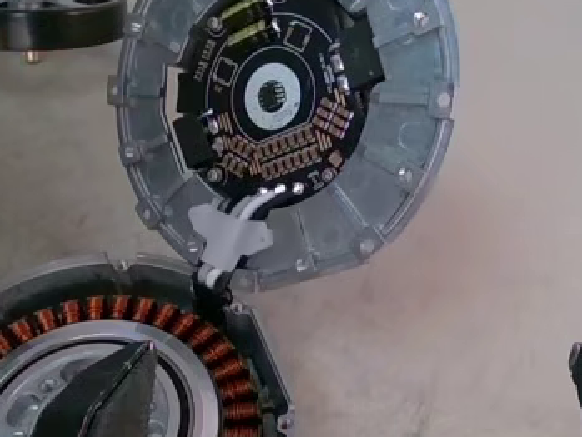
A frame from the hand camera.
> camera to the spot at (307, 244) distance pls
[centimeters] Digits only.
14.2
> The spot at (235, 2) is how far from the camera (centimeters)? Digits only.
15.1
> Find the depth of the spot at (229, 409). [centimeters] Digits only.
13.9
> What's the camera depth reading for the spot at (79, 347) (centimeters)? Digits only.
14.5
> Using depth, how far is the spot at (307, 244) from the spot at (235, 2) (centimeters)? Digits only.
5.7
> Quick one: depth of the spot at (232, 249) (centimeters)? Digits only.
14.7
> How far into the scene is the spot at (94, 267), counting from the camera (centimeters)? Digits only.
15.9
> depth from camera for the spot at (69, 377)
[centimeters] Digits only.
14.4
